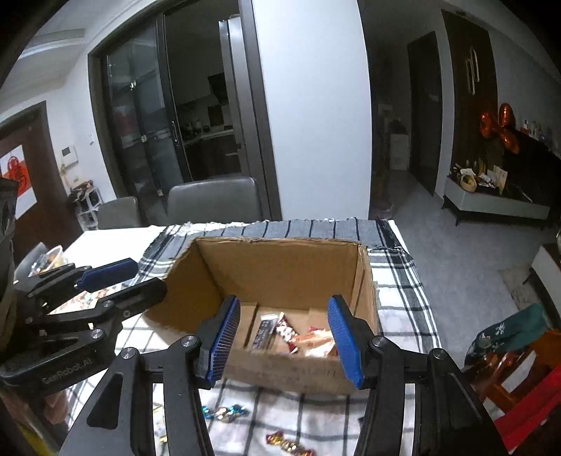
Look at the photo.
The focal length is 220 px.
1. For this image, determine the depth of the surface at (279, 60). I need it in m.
0.880m.
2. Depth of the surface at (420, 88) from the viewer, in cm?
187.5cm.
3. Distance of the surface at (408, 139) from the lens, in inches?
102.0in.
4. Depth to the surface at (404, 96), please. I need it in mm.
2302mm.
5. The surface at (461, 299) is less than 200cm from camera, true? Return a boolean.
True
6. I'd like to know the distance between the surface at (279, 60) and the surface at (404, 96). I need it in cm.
257.6cm.
